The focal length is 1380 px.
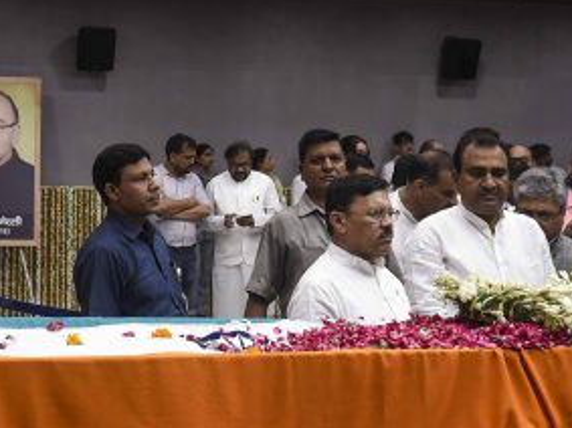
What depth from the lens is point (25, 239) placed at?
11.3m

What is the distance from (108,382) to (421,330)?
0.97 meters

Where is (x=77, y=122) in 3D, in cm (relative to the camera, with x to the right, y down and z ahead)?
(-186, -82, 1224)

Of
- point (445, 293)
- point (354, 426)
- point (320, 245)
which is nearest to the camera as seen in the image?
point (354, 426)

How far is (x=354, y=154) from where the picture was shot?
1013 centimetres

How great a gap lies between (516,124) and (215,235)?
12.5ft

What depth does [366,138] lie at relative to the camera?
12961 millimetres

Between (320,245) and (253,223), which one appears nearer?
(320,245)

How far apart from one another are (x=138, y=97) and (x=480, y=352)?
9.08 metres

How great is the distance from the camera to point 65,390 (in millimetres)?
3108

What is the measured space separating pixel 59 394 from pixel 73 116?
9.30 meters

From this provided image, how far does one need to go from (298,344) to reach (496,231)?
200 cm

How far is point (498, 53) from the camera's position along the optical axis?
1340 centimetres

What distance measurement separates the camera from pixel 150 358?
125 inches

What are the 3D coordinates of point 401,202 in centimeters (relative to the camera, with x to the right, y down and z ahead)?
(52, -5, 635)

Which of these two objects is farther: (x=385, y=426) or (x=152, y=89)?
(x=152, y=89)

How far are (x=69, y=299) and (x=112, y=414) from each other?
8866mm

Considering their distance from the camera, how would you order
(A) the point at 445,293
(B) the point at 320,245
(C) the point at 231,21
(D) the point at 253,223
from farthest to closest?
(C) the point at 231,21 → (D) the point at 253,223 → (B) the point at 320,245 → (A) the point at 445,293

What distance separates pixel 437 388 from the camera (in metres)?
3.53

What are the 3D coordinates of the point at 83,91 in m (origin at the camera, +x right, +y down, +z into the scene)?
(-1.80, -1.09, 12.20)

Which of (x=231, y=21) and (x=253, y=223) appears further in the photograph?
(x=231, y=21)

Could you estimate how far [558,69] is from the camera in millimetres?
13603

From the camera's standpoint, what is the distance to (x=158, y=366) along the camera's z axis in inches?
126
